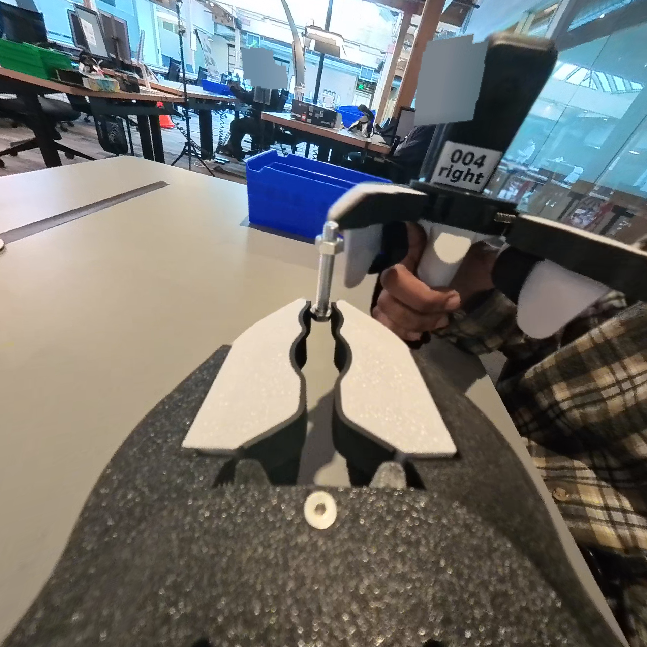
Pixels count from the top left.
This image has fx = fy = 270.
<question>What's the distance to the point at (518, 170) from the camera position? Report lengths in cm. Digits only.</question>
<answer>333.6</answer>
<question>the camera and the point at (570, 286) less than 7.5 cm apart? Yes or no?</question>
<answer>No.</answer>
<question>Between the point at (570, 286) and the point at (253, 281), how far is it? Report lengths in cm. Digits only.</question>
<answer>31.8</answer>
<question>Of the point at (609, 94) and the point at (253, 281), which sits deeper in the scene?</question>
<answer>point at (609, 94)</answer>
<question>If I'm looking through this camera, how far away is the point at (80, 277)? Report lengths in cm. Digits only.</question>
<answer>29.6</answer>
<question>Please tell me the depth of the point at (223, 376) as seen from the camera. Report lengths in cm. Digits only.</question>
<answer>8.2</answer>
